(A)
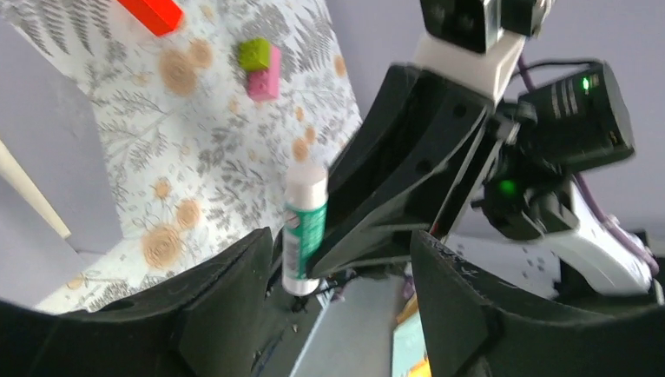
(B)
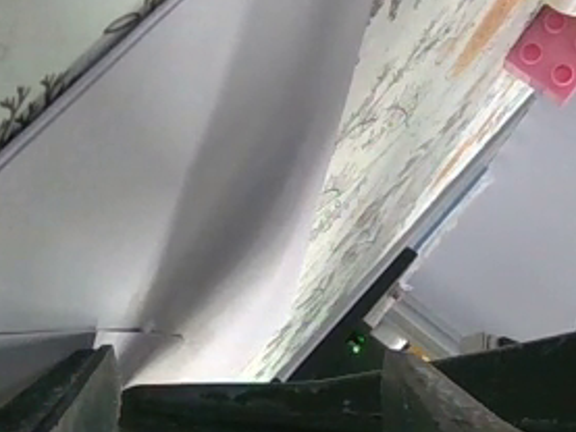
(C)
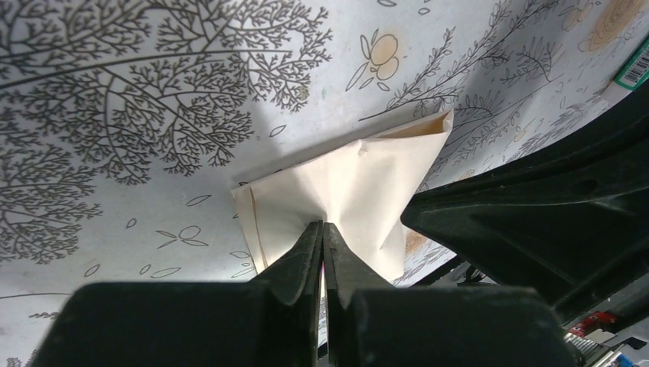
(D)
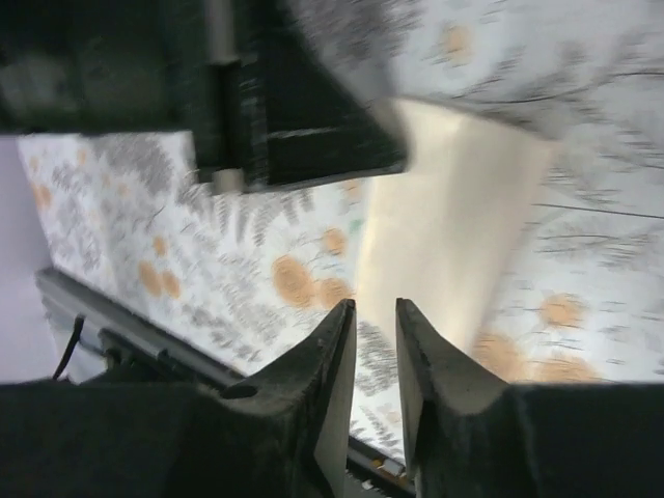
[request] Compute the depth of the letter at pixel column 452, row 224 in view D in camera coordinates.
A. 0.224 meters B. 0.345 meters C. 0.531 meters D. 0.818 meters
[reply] A
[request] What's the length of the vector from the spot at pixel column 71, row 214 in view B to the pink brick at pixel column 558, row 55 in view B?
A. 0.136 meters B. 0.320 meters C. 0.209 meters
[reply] B
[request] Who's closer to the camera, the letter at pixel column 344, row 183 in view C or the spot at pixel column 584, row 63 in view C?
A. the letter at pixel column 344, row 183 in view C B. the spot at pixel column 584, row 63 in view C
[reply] A
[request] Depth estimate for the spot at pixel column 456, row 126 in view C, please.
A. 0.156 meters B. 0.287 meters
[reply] A
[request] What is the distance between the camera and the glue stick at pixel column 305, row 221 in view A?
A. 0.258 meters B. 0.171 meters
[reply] B
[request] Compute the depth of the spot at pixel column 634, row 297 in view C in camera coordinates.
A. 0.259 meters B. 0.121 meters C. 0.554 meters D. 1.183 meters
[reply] B
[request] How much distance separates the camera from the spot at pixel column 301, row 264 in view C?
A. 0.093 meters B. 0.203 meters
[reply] A
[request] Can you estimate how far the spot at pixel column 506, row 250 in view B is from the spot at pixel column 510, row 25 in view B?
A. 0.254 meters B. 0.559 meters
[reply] B
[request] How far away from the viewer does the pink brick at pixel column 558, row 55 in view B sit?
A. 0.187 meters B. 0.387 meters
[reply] B
